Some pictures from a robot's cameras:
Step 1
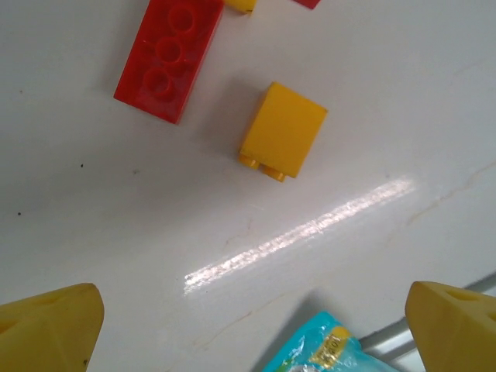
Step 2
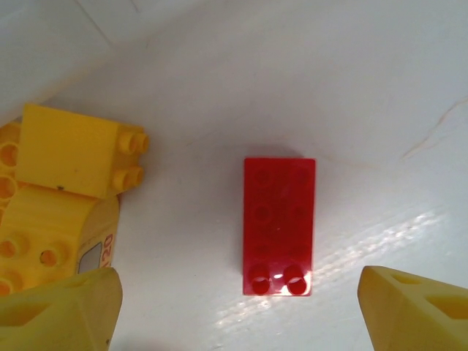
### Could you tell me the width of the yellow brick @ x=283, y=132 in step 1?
I'd say 3.2 cm.

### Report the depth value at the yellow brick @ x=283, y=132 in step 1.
15.0 cm, roughly.

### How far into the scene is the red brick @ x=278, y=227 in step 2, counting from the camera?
Maybe 12.9 cm.

